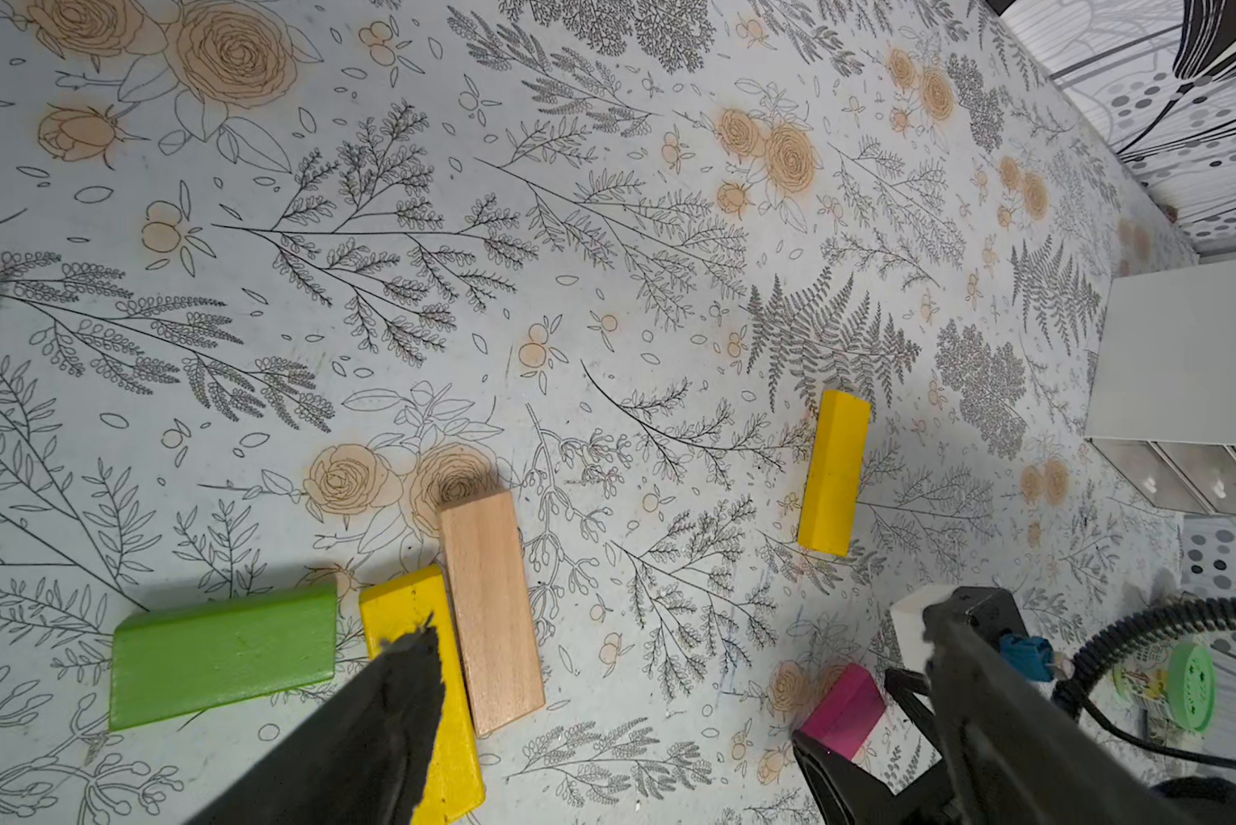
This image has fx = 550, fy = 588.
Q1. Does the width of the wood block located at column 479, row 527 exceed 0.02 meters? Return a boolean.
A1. true

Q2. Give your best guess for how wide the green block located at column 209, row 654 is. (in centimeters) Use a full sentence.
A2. A grasp on the green block located at column 209, row 654 requires a jaw opening of about 3.2 centimeters.

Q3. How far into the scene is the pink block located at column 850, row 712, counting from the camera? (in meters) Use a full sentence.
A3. The distance from the camera to the pink block located at column 850, row 712 is 0.325 meters.

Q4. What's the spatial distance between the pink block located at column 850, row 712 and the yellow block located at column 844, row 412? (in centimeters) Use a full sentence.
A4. The Euclidean distance from the pink block located at column 850, row 712 to the yellow block located at column 844, row 412 measures 16.6 centimeters.

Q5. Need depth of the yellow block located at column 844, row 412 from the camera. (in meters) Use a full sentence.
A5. Measured from the camera, the yellow block located at column 844, row 412 is 0.337 meters away.

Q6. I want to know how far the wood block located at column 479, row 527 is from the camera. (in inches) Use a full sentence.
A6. Seen from the camera, the wood block located at column 479, row 527 lies at a depth of 9.0 inches.

